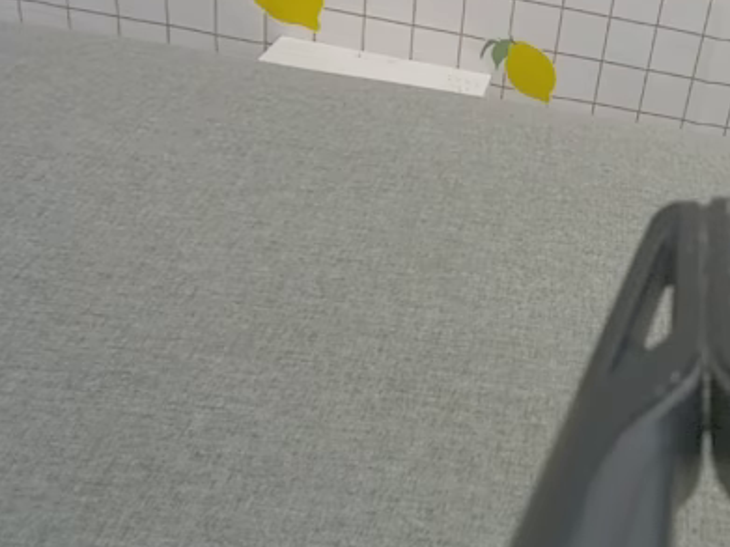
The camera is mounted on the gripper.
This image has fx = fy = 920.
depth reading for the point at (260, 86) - 437 millimetres
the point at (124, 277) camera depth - 318 millimetres
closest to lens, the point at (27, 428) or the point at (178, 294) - the point at (27, 428)
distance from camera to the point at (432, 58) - 959 millimetres
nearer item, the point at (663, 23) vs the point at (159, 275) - the point at (159, 275)
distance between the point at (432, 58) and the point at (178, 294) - 697 millimetres
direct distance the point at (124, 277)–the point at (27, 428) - 62 millimetres
